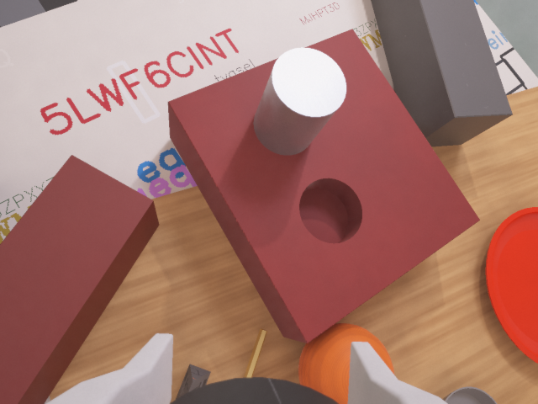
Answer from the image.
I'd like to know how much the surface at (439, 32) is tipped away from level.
0 degrees.

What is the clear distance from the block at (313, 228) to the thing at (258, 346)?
0.9 cm.

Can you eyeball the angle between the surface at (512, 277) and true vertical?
90 degrees.

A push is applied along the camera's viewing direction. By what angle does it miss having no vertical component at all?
70 degrees.

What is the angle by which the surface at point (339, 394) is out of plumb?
54 degrees.

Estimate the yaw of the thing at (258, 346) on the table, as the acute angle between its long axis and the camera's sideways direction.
70 degrees.

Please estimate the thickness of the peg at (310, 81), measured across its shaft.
4.6 cm.

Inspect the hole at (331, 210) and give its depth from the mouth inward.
2.5 cm.

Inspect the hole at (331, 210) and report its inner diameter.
4.8 cm.

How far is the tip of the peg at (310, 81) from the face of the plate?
5.9 cm.

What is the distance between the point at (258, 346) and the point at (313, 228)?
9.9 cm.

